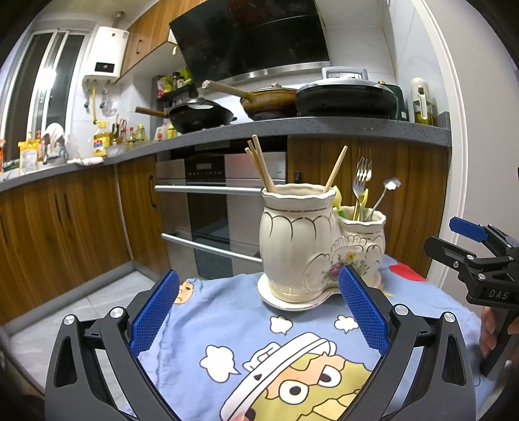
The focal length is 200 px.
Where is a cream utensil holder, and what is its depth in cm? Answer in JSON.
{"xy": [300, 225], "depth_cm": 19.5}
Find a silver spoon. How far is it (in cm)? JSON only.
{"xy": [392, 183], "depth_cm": 24.4}
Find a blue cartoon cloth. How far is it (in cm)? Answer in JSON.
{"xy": [224, 356], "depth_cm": 16.8}
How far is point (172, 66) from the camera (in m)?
1.12
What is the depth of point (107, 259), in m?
0.97
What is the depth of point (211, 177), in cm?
64.8
